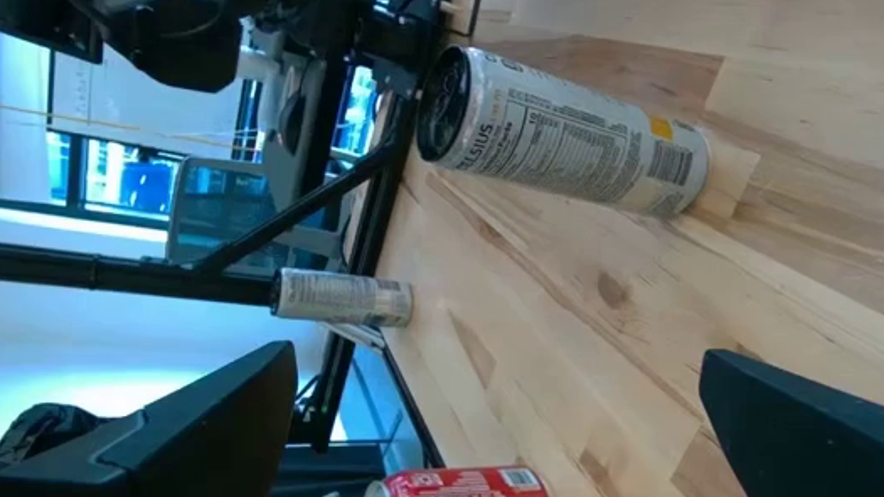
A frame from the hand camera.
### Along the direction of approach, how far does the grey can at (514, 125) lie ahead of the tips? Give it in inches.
~6.3 inches.

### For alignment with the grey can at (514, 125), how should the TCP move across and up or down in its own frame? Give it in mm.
Right by 15 millimeters, up by 33 millimeters.

